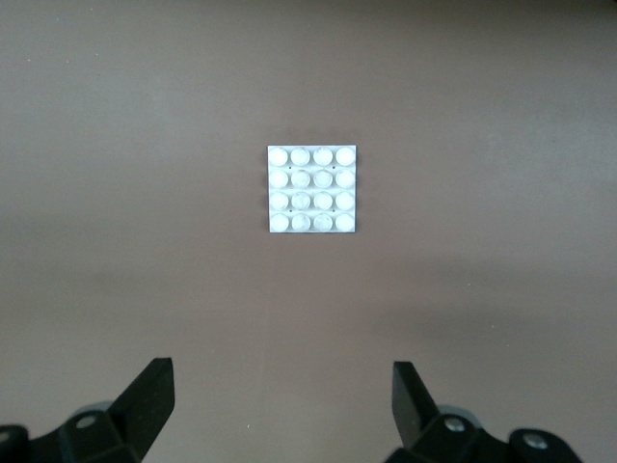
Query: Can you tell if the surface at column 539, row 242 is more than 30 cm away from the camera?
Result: Yes
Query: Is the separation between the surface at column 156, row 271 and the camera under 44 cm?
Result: No
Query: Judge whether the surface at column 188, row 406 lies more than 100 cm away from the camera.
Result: No
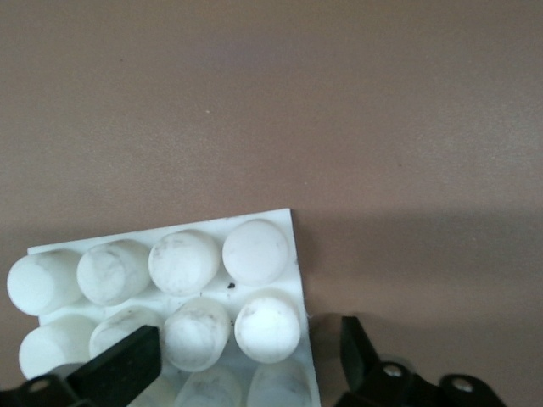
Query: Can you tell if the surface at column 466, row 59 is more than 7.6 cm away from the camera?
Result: Yes
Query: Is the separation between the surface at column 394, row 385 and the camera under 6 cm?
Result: No
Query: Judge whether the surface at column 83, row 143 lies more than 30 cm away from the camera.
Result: No
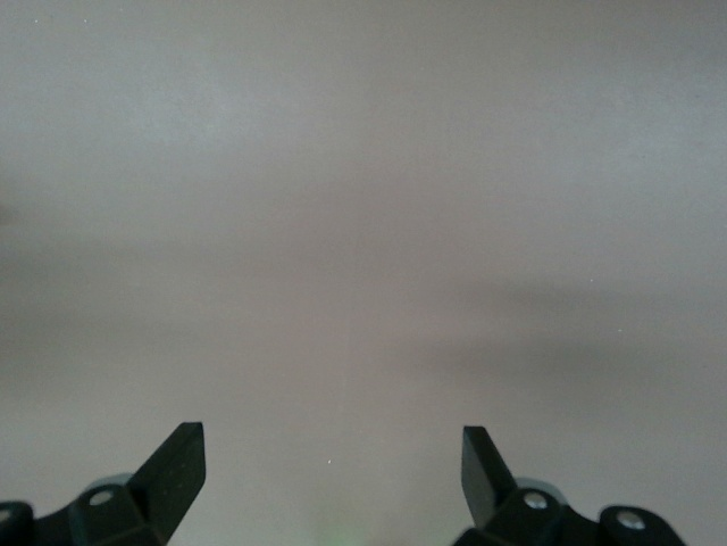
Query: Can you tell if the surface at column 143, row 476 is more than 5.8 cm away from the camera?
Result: Yes
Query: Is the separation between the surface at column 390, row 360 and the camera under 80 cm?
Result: Yes
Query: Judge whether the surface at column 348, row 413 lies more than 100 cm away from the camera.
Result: No
